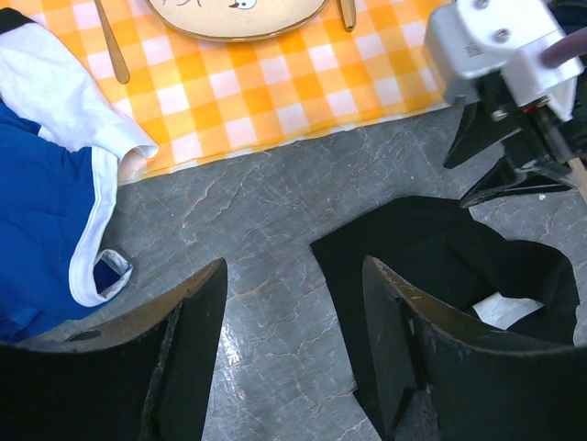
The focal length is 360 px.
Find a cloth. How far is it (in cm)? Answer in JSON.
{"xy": [213, 101], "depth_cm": 33.3}
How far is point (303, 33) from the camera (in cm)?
35.2
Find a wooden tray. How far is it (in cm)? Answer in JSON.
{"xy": [223, 20], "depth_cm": 33.8}
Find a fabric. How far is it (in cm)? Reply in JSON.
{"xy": [428, 239], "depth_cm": 33.7}
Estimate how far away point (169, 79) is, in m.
0.33
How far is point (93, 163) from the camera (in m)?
0.28
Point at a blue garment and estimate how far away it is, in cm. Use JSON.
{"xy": [48, 195], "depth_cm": 27.8}
